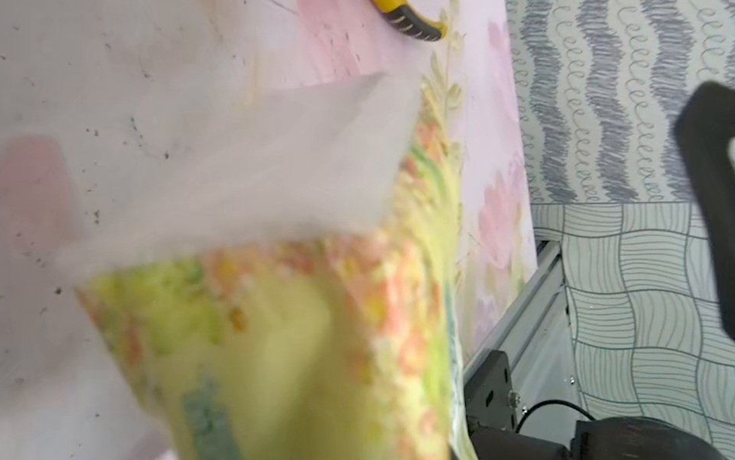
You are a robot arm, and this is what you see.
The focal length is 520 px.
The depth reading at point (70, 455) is fifteen centimetres.
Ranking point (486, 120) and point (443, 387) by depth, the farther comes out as point (486, 120).
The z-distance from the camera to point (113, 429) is sixteen centimetres.
